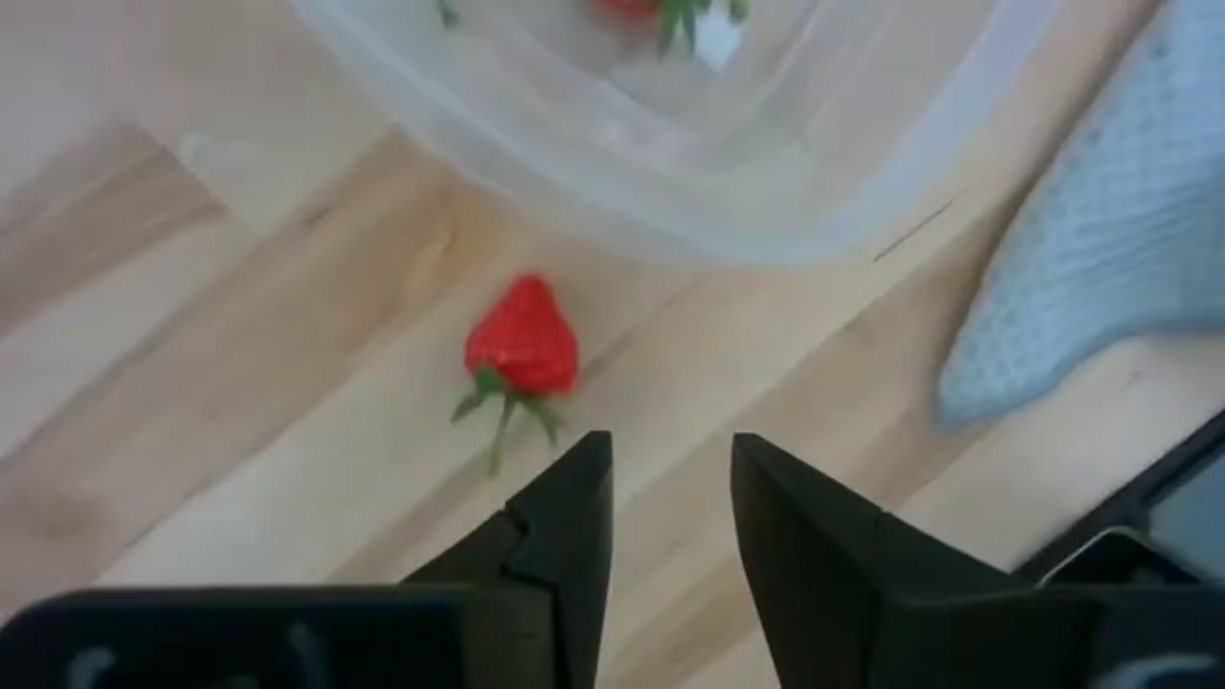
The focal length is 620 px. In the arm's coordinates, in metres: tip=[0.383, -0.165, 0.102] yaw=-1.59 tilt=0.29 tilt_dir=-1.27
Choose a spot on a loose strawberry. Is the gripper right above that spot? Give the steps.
Loose strawberry: at (521, 345)
Where the gripper would land: (557, 321)
Gap right in the image ≈ -0.016 m
Gap up in the image ≈ -0.002 m
Image right, in the arm's axes = (cos(yaw), sin(yaw)) = (cos(-1.59), sin(-1.59)) = (-0.019, -1.000)
Image up, in the arm's axes = (-sin(yaw), cos(yaw)) = (1.000, -0.019)
Move = gap right × image right + gap up × image up = -0.016 × (-0.019, -1.000) + (-0.002) × (1.000, -0.019) = (-0.002, 0.016) m
Goal = tip + move = (0.383, -0.165) + (-0.002, 0.016) = (0.381, -0.149) m
Length of the move = √((-0.002)² + 0.016²) = 0.016 m
Lined up (within 0.02 m)? 0.016 < 0.02, so yes
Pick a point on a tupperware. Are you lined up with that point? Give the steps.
Tupperware: at (728, 173)
Where the gripper would land: (557, 321)
Gap right in the image ≈ 0.060 m
Gap up in the image ≈ 0.050 m
Image right, in the arm's axes = (cos(yaw), sin(yaw)) = (cos(-1.59), sin(-1.59)) = (-0.019, -1.000)
Image up, in the arm's axes = (-sin(yaw), cos(yaw)) = (1.000, -0.019)
Move = gap right × image right + gap up × image up = 0.060 × (-0.019, -1.000) + 0.050 × (1.000, -0.019) = (0.049, -0.061) m
Goal = tip + move = (0.383, -0.165) + (0.049, -0.061) = (0.432, -0.226) m
Length of the move = √(0.049² + (-0.061)²) = 0.078 m
Lined up (within 0.02 m)? 0.078 ≥ 0.02, so no
